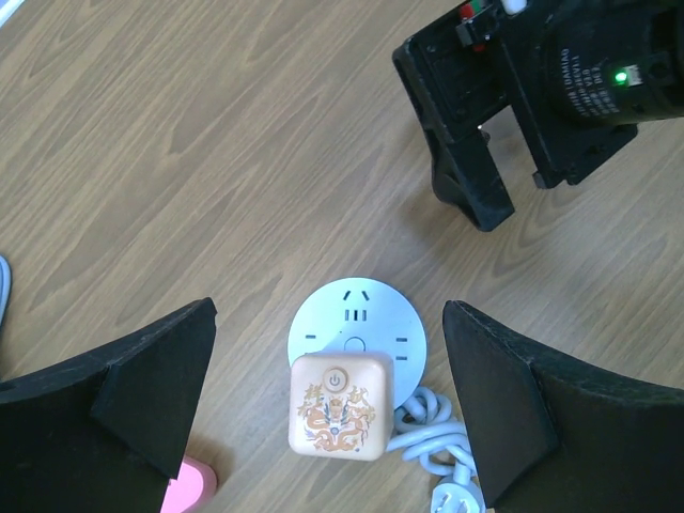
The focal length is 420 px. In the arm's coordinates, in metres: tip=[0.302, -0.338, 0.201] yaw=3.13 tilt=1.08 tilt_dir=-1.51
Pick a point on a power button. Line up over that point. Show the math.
Power button: pixel (336, 379)
Going straight down, the gripper lands at: (368, 324)
Gap right in the image ≈ -0.014 m
Gap up in the image ≈ -0.033 m
Image right, in the arm's axes = (cos(yaw), sin(yaw)) = (cos(3.13), sin(3.13)) = (-1.000, 0.012)
Image up, in the arm's axes = (-sin(yaw), cos(yaw)) = (-0.012, -1.000)
Move = gap right × image right + gap up × image up = -0.014 × (-1.000, 0.012) + (-0.033) × (-0.012, -1.000) = (0.014, 0.033) m
Target = tip + move = (0.302, -0.338) + (0.014, 0.033) = (0.316, -0.305) m
Distance to move = √(0.014² + 0.033²) = 0.036 m
Lined up before moving (within 0.02 m)? 0.036 ≥ 0.02, so no
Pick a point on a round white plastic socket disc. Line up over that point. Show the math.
Round white plastic socket disc: pixel (353, 314)
Going straight down, the gripper lands at: (368, 324)
Gap right in the image ≈ -0.011 m
Gap up in the image ≈ 0.007 m
Image right, in the arm's axes = (cos(yaw), sin(yaw)) = (cos(3.13), sin(3.13)) = (-1.000, 0.012)
Image up, in the arm's axes = (-sin(yaw), cos(yaw)) = (-0.012, -1.000)
Move = gap right × image right + gap up × image up = -0.011 × (-1.000, 0.012) + 0.007 × (-0.012, -1.000) = (0.011, -0.007) m
Target = tip + move = (0.302, -0.338) + (0.011, -0.007) = (0.313, -0.345) m
Distance to move = √(0.011² + (-0.007)²) = 0.013 m
Lined up before moving (within 0.02 m)? 0.013 < 0.02, so yes
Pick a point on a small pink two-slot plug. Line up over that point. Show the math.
Small pink two-slot plug: pixel (188, 492)
Going straight down, the gripper lands at: (368, 324)
Gap right in the image ≈ -0.133 m
Gap up in the image ≈ -0.118 m
Image right, in the arm's axes = (cos(yaw), sin(yaw)) = (cos(3.13), sin(3.13)) = (-1.000, 0.012)
Image up, in the arm's axes = (-sin(yaw), cos(yaw)) = (-0.012, -1.000)
Move = gap right × image right + gap up × image up = -0.133 × (-1.000, 0.012) + (-0.118) × (-0.012, -1.000) = (0.134, 0.116) m
Target = tip + move = (0.302, -0.338) + (0.134, 0.116) = (0.436, -0.222) m
Distance to move = √(0.134² + 0.116²) = 0.177 m
Lined up before moving (within 0.02 m)? 0.177 ≥ 0.02, so no
